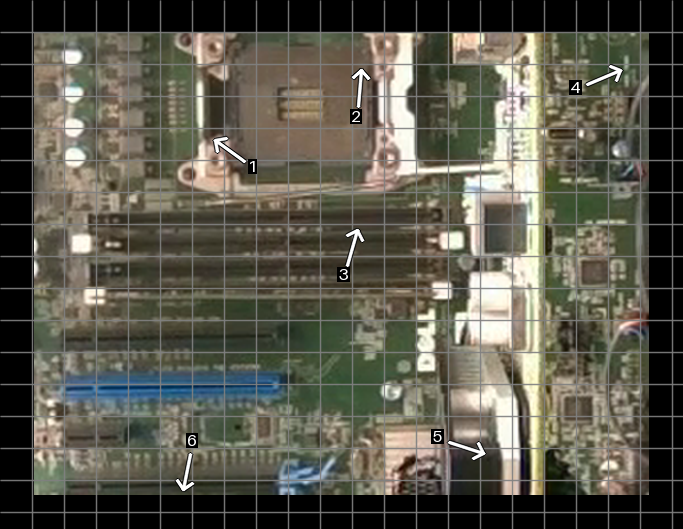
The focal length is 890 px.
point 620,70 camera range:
361 mm
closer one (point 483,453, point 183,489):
point 483,453
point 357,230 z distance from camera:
371 mm
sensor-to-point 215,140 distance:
374 mm
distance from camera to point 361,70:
368 mm
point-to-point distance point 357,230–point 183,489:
132 mm
